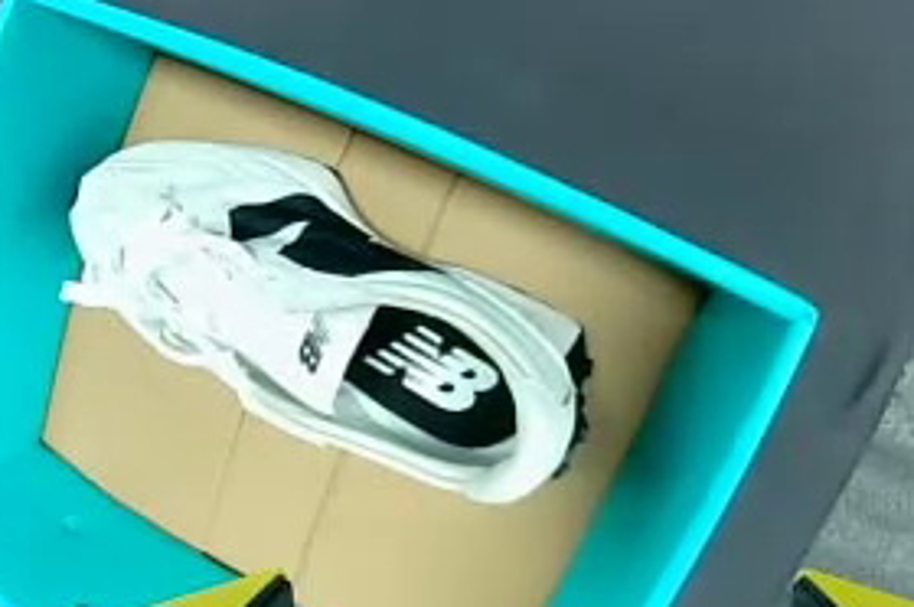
**Measuring each object's horizontal distance from the right edge of the image, which is farther, the white sneaker or the shoebox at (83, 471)?**
the shoebox

**If the white sneaker and the shoebox got mixed up and traded places, where would the shoebox sit relative to the white sneaker afterward, right or left?**
right

**Scrolling through this picture from its lower end, which of the shoebox or the white sneaker do you come across first?**
the shoebox

